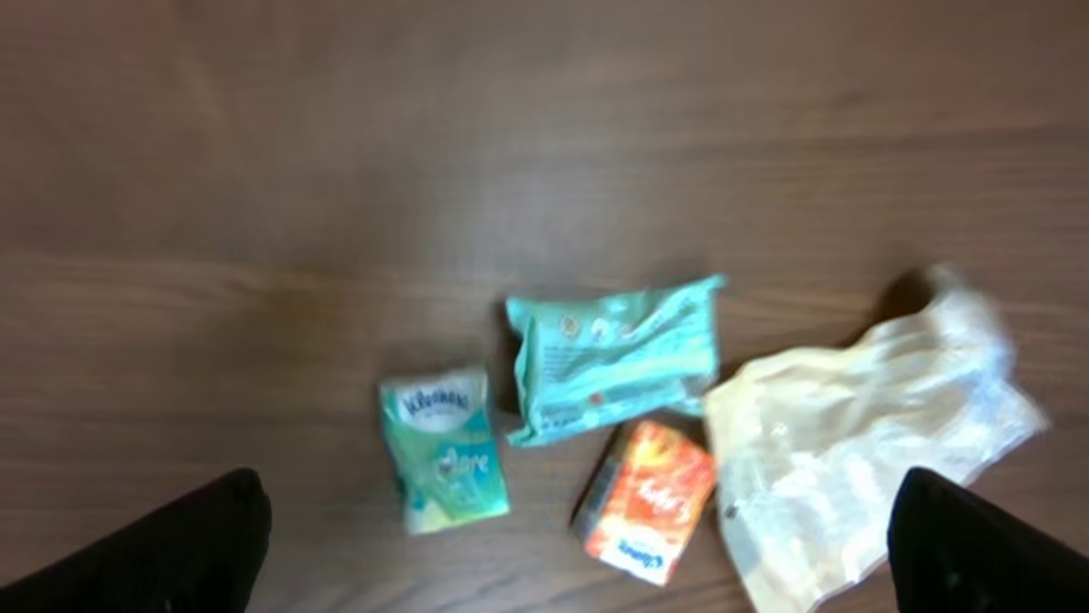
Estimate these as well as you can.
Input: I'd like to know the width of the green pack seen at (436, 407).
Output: I'd estimate 0.047 m.
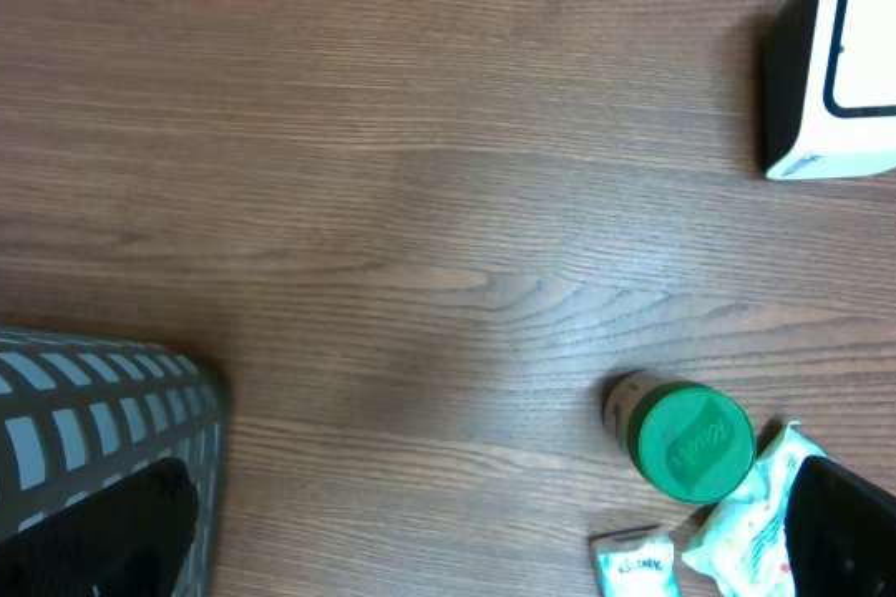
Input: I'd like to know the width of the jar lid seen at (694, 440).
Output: I'd estimate 0.064 m.
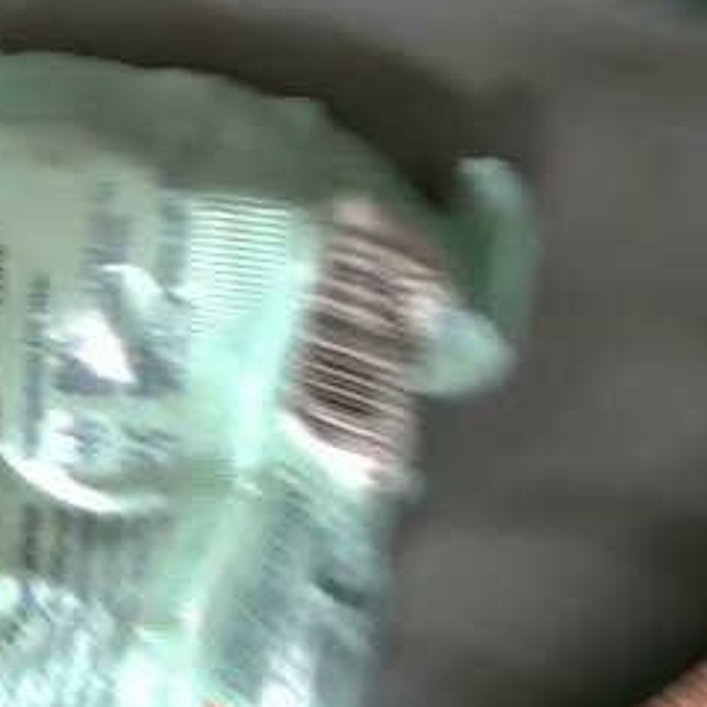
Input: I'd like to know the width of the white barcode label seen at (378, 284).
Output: I'd estimate 0.012 m.
